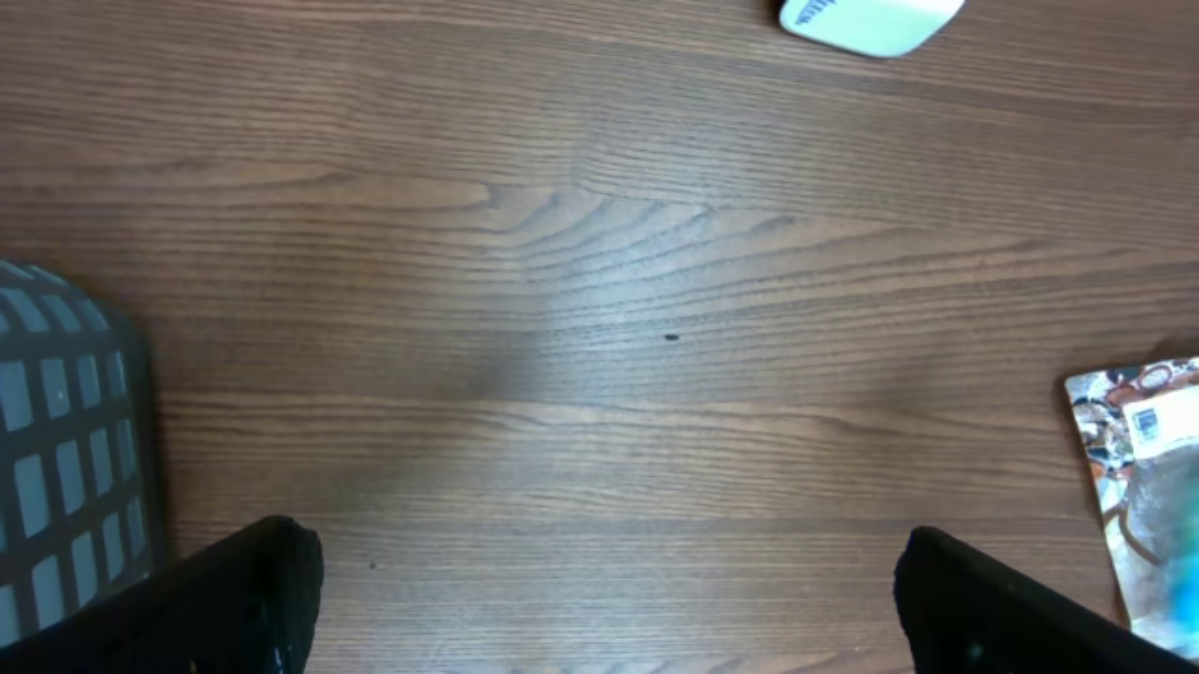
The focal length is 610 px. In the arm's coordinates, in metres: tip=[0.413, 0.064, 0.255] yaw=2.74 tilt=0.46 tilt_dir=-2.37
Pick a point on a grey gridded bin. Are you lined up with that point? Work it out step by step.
Grey gridded bin: at (81, 506)
Where the gripper would land: (516, 379)
Error right in the image ≈ -0.171 m
Error up in the image ≈ -0.038 m
Image right, in the arm's axes = (cos(yaw), sin(yaw)) = (cos(2.74), sin(2.74)) = (-0.920, 0.391)
Image up, in the arm's axes = (-sin(yaw), cos(yaw)) = (-0.391, -0.920)
Move = error right × image right + error up × image up = -0.171 × (-0.920, 0.391) + (-0.038) × (-0.391, -0.920) = (0.172, -0.032) m
Goal = tip + move = (0.413, 0.064) + (0.172, -0.032) = (0.585, 0.032) m
Length of the move = √(0.172² + (-0.032)²) = 0.175 m
Lined up (within 0.02 m)? 0.175 ≥ 0.02, so no
